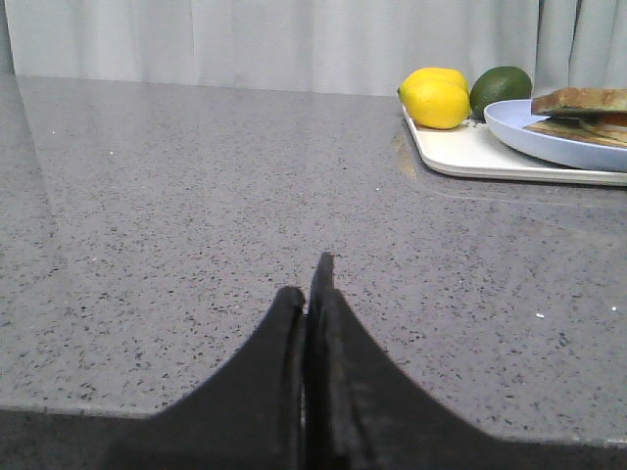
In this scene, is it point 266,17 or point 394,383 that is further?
point 266,17

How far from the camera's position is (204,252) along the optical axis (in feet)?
0.987

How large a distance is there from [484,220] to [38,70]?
73.6 cm

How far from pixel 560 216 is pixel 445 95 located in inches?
9.08

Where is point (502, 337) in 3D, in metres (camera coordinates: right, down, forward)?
(0.092, 0.061, 0.237)

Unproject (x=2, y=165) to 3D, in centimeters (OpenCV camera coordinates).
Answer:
(-27.2, -4.1, 42.2)

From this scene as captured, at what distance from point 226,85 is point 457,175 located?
0.454 metres

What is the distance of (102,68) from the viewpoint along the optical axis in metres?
0.760

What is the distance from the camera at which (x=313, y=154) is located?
48.5 cm

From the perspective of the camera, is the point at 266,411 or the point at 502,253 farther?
the point at 502,253

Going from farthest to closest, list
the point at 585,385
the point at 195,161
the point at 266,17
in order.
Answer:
the point at 266,17, the point at 195,161, the point at 585,385

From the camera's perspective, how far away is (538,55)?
0.724 m

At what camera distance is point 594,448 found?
0.598 ft

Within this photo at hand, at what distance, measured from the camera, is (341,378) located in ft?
0.257

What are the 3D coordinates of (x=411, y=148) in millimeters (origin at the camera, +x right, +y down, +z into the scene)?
(104, -70, 514)

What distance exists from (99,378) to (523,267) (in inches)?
9.47

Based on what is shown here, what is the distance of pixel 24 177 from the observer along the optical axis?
0.399 m

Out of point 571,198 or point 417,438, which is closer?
point 417,438

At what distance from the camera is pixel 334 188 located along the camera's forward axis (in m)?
0.403

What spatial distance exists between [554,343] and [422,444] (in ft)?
0.672

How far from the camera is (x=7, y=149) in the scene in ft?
1.518

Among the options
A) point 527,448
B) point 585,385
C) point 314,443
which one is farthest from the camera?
point 585,385

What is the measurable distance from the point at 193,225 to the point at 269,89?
476 millimetres
